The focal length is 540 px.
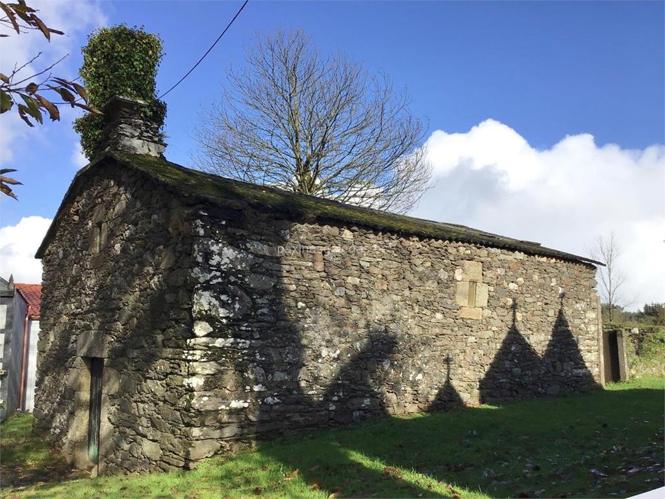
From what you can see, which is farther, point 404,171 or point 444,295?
point 404,171

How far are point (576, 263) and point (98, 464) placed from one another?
11.7 m

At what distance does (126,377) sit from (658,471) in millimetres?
7134

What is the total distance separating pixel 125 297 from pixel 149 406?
1.94 metres

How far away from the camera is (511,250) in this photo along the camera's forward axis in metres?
12.1

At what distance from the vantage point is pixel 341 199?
2114cm

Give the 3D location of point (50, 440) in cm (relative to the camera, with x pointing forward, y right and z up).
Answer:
(1062, -552, -375)

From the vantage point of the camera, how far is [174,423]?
7.17 m

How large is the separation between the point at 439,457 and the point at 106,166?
749cm

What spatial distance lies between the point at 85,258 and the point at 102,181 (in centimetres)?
154

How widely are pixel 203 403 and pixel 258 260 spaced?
2112 mm

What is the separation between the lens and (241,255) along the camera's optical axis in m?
7.68

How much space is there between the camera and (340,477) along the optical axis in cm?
627

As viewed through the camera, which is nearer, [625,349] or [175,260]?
[175,260]

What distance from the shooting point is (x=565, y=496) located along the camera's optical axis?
17.7ft

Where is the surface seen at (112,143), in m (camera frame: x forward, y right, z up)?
(9.95, -4.05, 1.94)

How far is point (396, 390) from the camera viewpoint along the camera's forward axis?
9.39 m

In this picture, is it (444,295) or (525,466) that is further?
(444,295)

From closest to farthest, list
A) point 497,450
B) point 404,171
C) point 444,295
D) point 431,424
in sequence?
point 497,450, point 431,424, point 444,295, point 404,171

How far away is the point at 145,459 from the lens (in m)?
7.62

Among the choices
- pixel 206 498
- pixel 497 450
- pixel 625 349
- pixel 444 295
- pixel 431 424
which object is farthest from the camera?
pixel 625 349

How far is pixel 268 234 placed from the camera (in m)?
8.08

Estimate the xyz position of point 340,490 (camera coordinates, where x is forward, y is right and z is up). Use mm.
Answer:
(5840, 88, -2595)
